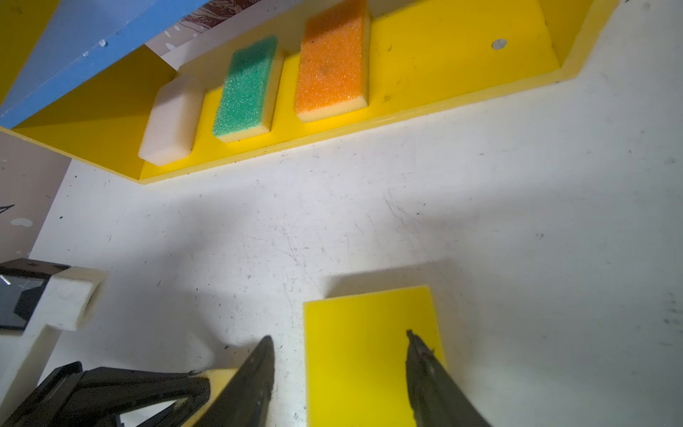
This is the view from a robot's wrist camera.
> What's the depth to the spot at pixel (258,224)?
approx. 24.6 cm
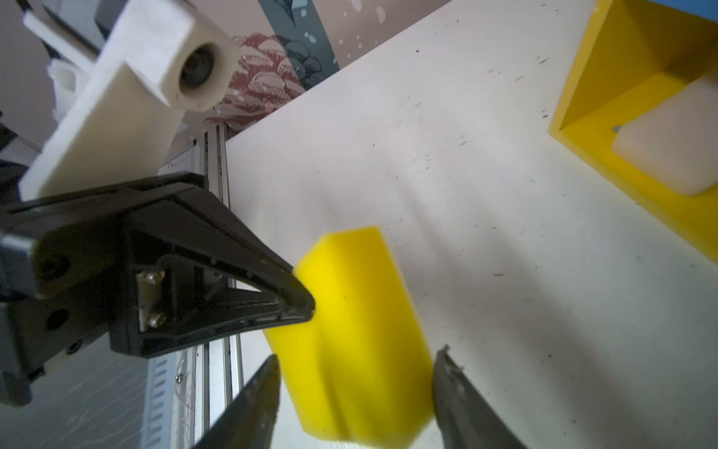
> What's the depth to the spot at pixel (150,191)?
approx. 11.4 cm
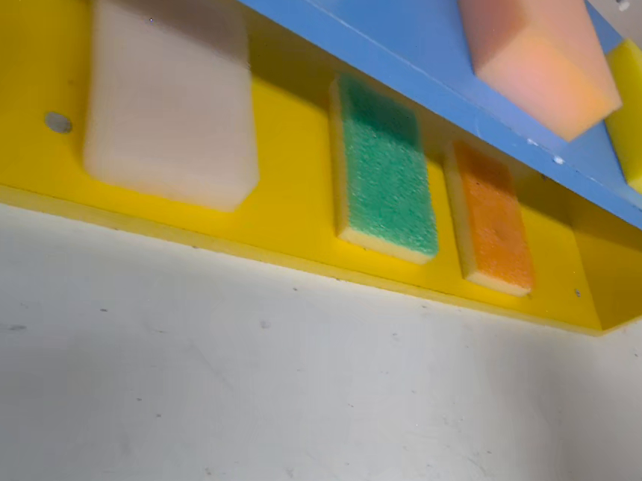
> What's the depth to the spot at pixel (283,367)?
approx. 26.9 cm
